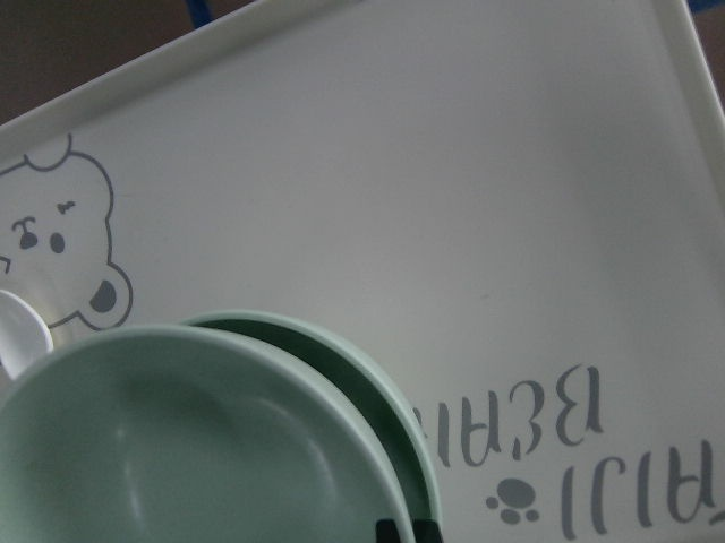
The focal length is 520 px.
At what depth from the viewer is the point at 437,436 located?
8.59 inches

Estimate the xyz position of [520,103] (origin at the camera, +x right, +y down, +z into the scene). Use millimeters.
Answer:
(61, -65, 205)

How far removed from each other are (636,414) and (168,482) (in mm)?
177

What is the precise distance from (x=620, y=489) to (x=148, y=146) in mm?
250

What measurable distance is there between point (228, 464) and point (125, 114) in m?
0.169

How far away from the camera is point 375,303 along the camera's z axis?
0.730ft

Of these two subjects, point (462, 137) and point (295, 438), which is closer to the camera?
point (295, 438)

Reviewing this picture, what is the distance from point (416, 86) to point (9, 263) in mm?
223

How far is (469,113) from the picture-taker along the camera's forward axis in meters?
0.210

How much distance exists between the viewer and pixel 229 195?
0.779ft

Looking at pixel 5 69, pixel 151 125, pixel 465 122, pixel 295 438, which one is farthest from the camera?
pixel 5 69

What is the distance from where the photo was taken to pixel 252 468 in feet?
0.621

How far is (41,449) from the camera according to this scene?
186mm

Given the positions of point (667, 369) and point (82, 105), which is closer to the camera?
point (667, 369)

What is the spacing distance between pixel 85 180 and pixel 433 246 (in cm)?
17.3

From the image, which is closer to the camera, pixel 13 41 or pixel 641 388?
pixel 641 388

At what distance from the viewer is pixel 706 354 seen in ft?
0.631

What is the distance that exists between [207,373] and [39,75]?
0.189m

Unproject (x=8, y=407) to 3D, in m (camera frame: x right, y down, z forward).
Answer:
(-0.124, 0.048, 0.183)

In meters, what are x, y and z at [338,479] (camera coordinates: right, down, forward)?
(-0.009, 0.073, 0.183)

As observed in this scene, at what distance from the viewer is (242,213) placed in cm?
23.6

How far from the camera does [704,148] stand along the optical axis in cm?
19.0

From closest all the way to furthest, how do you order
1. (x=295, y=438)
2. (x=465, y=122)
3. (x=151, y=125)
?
(x=295, y=438)
(x=465, y=122)
(x=151, y=125)
